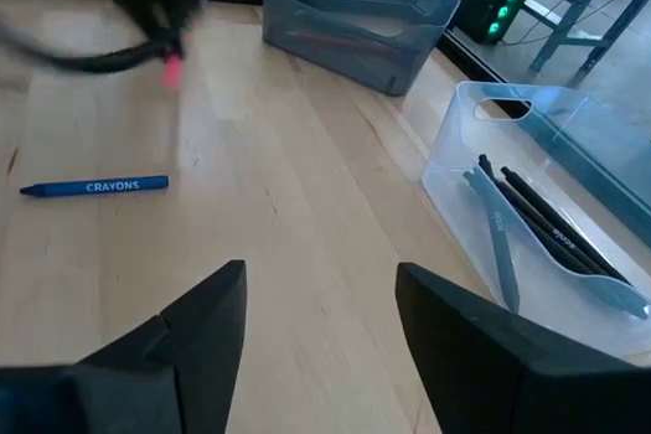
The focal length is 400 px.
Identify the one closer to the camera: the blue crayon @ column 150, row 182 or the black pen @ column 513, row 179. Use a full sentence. Of the blue crayon @ column 150, row 182 and the black pen @ column 513, row 179, the camera is closer to the blue crayon.
